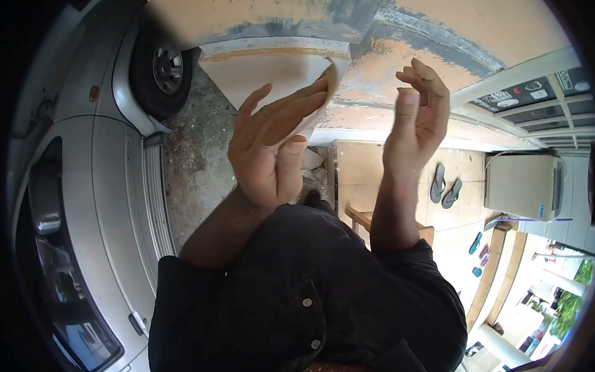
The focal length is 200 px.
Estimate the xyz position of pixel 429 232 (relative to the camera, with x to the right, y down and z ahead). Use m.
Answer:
(0.582, 0.207, 0.709)

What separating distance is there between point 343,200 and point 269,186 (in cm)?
108.2

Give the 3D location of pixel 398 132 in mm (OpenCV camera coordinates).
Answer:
(100, -53, 170)

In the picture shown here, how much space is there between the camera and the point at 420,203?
48.05 inches

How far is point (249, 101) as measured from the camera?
0.599 ft

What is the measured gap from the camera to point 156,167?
102.7 centimetres

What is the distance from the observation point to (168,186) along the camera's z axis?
4.458ft

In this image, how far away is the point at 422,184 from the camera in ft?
3.938

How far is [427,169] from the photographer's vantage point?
3.993 ft

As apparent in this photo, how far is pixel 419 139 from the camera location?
0.173 meters

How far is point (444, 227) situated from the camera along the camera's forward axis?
1.236m

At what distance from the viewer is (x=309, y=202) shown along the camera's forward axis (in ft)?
4.597

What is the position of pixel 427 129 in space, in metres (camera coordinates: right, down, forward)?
(0.138, -0.061, 0.169)
